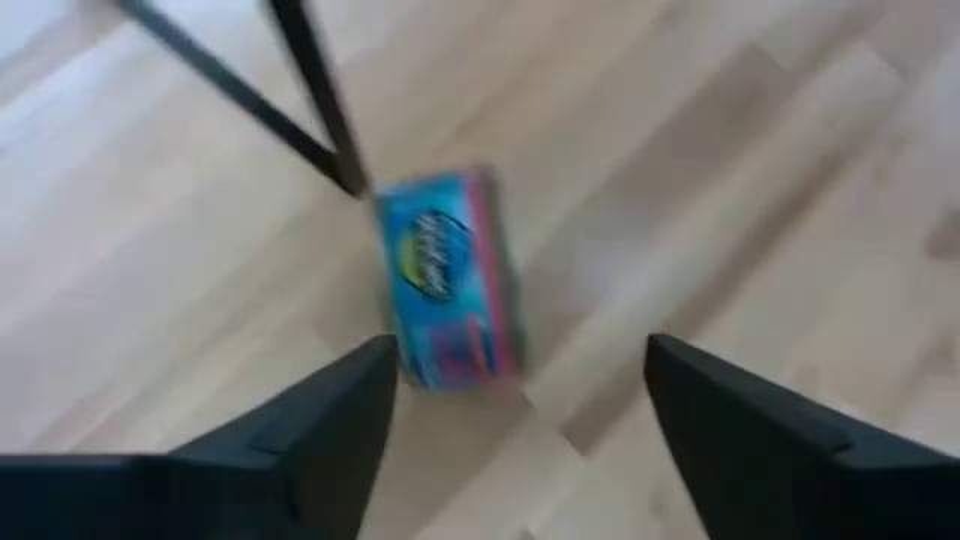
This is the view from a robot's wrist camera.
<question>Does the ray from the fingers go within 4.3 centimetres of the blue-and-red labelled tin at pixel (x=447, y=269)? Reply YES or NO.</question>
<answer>YES</answer>
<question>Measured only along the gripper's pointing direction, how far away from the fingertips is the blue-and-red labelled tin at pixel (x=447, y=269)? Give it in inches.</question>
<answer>2.2 inches in the pointing direction.</answer>
